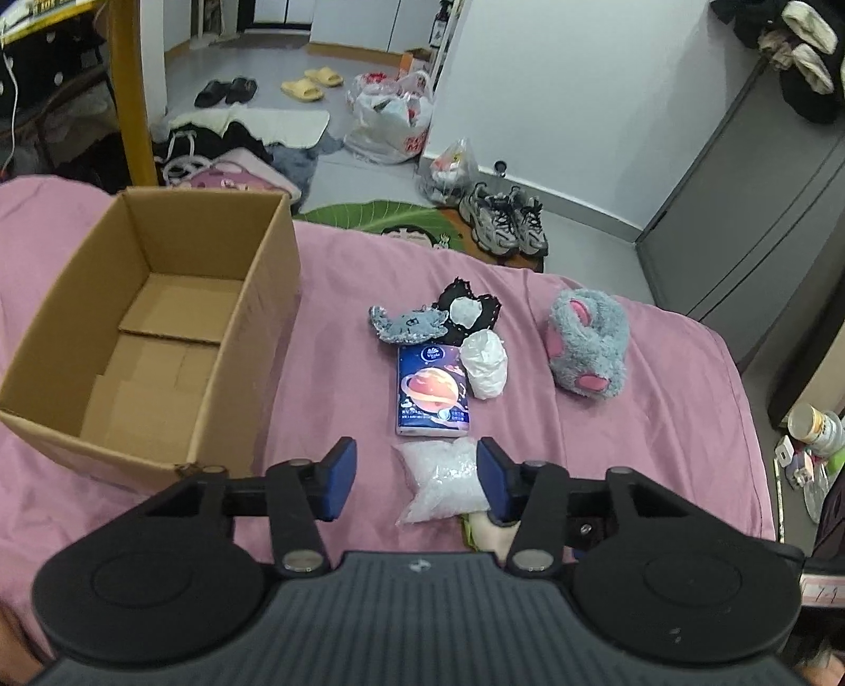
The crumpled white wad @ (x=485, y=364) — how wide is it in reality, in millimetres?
35 millimetres
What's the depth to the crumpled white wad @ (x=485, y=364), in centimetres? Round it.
29 centimetres
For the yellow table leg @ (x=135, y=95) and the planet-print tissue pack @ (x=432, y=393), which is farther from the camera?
The yellow table leg
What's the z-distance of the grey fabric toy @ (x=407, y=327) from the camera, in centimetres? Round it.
31 centimetres
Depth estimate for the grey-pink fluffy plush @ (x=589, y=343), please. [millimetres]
294 millimetres
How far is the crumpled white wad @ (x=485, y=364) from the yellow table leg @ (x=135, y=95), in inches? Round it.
37 inches
